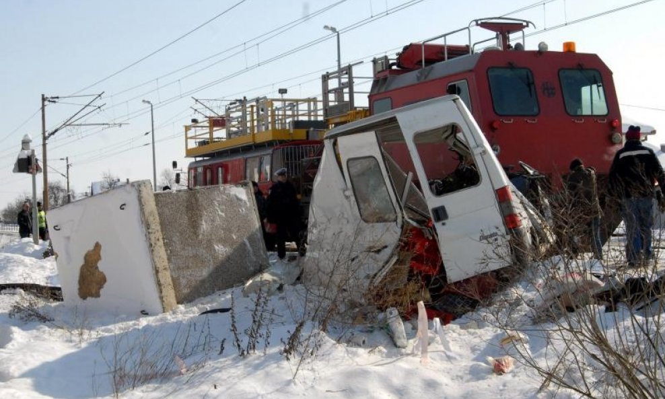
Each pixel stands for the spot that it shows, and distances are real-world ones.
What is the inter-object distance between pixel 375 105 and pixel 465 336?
605 cm

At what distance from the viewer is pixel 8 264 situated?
624 inches

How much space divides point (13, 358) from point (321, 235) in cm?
371

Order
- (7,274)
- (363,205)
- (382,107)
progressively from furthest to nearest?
(7,274) → (382,107) → (363,205)

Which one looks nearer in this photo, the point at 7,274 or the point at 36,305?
the point at 36,305

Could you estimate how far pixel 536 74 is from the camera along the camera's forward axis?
11.5 meters

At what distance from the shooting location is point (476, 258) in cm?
760

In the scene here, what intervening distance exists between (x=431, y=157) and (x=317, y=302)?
2905mm

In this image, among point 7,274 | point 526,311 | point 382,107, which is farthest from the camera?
point 7,274

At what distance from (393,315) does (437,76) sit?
17.2 ft

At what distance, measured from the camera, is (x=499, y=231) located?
7.50 m

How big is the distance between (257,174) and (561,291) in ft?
38.9

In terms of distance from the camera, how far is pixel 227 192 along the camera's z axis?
10.5 metres

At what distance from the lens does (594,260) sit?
6680 mm

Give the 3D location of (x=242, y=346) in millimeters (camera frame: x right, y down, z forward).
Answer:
(-835, 1371, 7152)

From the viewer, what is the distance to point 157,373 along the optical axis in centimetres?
648

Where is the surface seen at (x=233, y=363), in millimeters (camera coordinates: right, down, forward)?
(-852, 1413, 6645)

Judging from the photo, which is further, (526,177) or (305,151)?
(305,151)

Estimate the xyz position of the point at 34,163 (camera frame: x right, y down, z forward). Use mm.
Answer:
(-8905, -1087, 23000)

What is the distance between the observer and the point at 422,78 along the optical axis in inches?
464

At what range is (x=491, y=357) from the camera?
6.50 metres

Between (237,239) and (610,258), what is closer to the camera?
(610,258)

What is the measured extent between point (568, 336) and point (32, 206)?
22154 millimetres
